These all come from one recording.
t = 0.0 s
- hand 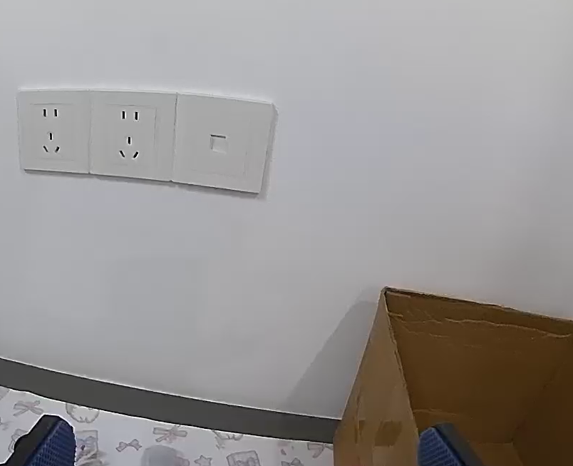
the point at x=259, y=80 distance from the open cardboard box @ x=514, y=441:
21.6 in
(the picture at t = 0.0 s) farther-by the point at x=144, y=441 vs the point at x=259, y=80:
3.2 in
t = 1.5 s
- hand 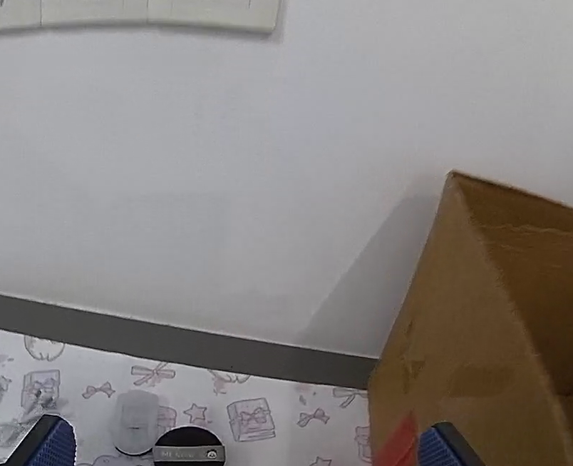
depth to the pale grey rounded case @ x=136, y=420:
12.3 in
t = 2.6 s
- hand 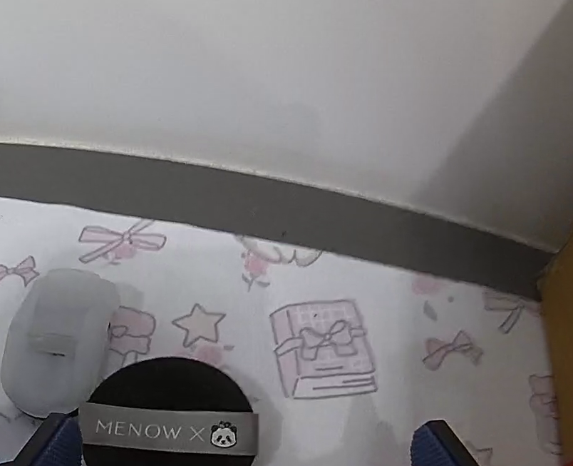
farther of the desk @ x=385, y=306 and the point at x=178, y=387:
The desk @ x=385, y=306
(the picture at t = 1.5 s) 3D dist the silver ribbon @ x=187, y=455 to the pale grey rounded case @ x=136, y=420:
2.1 in
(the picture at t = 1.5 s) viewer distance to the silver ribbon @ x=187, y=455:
11.7 in
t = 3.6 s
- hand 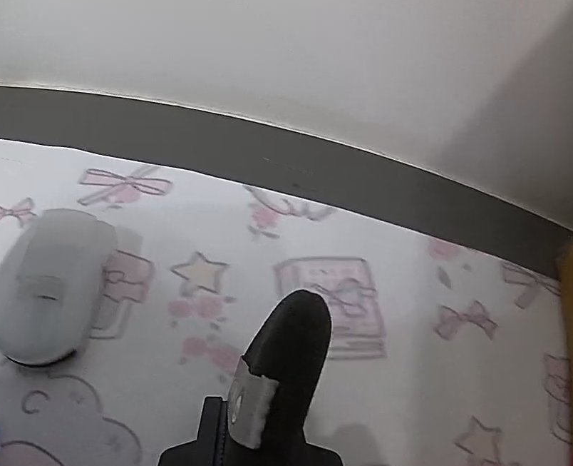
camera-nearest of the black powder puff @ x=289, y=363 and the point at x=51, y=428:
The black powder puff @ x=289, y=363
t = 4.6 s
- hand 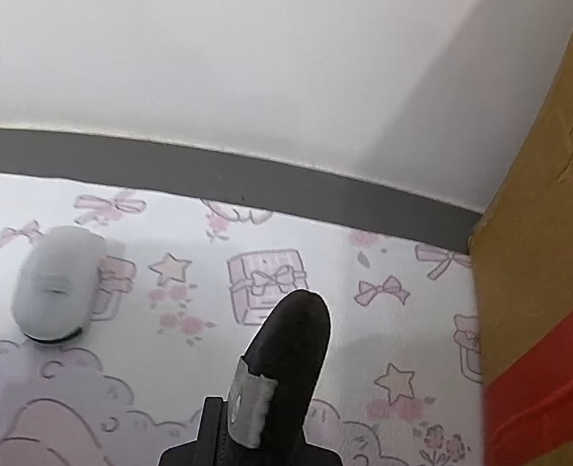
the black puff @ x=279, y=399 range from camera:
2.9 in
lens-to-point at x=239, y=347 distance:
7.1 in
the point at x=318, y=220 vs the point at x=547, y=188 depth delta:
3.1 in
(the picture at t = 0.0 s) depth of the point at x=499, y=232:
16.6 in
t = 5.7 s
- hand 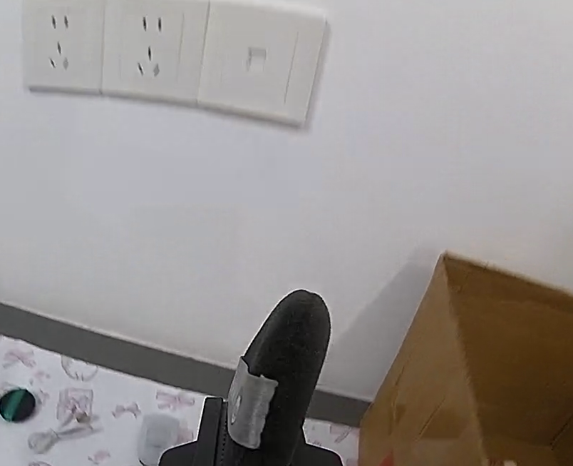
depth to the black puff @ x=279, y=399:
2.9 in
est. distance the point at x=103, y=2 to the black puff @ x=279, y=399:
13.4 in
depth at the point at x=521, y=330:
14.5 in
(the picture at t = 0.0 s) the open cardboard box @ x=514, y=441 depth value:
19.7 in
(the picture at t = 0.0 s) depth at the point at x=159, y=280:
18.0 in
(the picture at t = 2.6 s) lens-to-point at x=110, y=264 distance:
7.0 in
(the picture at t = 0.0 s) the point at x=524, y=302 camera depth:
17.9 in
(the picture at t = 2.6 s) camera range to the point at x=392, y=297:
7.2 in
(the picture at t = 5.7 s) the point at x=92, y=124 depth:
14.0 in
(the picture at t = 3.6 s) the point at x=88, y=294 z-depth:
5.1 in
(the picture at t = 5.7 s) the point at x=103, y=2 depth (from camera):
11.6 in
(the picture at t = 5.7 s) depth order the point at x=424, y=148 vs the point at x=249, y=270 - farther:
The point at x=249, y=270
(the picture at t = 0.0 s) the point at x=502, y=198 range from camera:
16.0 in
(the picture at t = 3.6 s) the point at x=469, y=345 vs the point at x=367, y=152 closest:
The point at x=469, y=345
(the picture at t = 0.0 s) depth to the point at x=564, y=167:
15.2 in
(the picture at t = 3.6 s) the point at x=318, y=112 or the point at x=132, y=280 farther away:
The point at x=318, y=112
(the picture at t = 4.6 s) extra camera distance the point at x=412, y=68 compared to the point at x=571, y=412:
4.0 in
